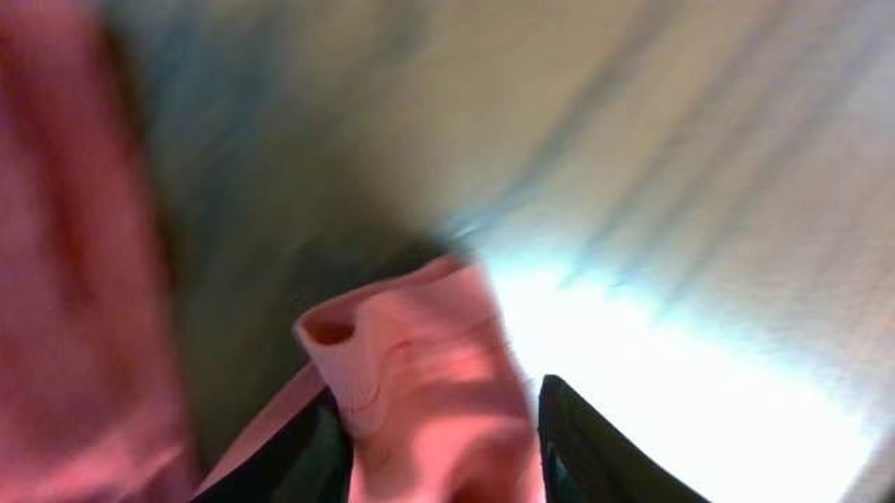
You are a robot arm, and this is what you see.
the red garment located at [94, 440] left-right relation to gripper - left
